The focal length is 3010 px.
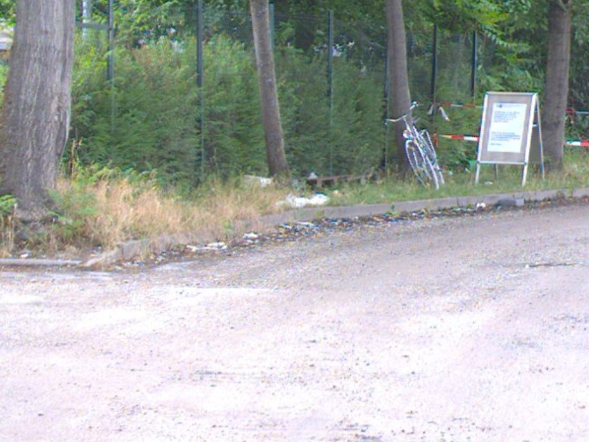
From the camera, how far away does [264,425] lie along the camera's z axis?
44.7 ft

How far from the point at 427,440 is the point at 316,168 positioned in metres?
17.2

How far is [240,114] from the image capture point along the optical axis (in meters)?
30.4

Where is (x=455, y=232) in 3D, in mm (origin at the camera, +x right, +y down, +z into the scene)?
(1431, 102, 26795)

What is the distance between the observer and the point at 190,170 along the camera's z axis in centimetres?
2661

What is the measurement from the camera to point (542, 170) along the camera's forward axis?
36.2 meters

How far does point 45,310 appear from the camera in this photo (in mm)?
19420

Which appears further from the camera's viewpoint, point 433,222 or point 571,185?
point 571,185

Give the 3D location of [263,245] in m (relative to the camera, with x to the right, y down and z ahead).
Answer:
(-0.25, 0.20, 24.94)

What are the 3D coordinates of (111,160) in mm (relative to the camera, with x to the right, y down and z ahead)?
(-1620, -532, 26612)

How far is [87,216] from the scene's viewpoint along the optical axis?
24.1 m

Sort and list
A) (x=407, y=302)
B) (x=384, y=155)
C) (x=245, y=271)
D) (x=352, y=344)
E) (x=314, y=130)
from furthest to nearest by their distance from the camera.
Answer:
(x=384, y=155) > (x=314, y=130) > (x=245, y=271) > (x=407, y=302) > (x=352, y=344)

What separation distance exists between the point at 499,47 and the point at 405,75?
5856 mm

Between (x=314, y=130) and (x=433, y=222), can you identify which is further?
(x=314, y=130)

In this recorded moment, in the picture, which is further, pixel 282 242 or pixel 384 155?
pixel 384 155

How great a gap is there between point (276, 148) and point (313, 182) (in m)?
2.55

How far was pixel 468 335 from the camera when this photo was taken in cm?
1801

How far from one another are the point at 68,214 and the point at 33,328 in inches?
238

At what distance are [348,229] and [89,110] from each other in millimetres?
3922

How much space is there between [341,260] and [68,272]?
2.33m

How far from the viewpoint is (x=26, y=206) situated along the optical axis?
23.9 metres

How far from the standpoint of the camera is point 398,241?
2554cm

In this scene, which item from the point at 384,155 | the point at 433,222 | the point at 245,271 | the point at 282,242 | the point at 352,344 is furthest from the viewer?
the point at 384,155
